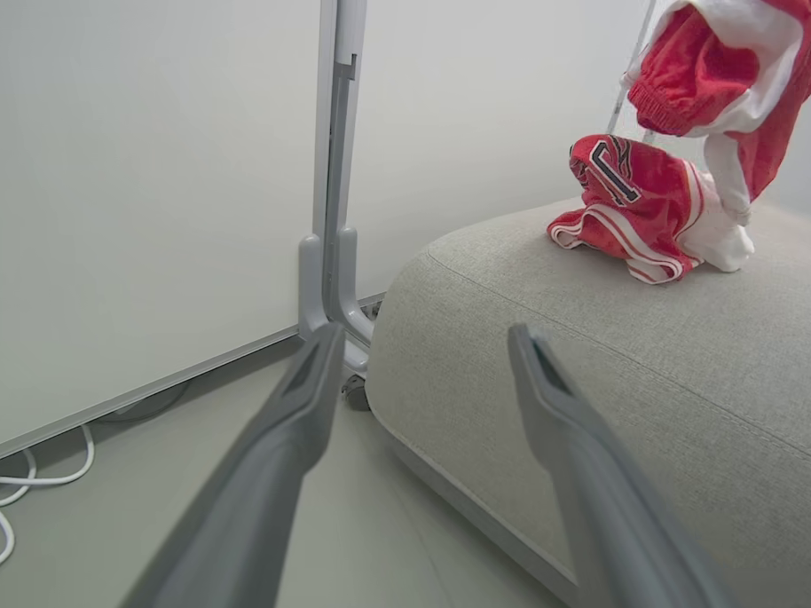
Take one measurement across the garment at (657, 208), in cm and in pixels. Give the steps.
True size ≈ 12.1 cm
Edge pixels: (630, 273), (679, 159)
Apparent size = √((679 - 630)² + (273 - 159)²) = 124 px
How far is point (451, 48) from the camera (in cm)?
73.9
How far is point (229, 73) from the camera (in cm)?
48.8
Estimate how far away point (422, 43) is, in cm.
68.8
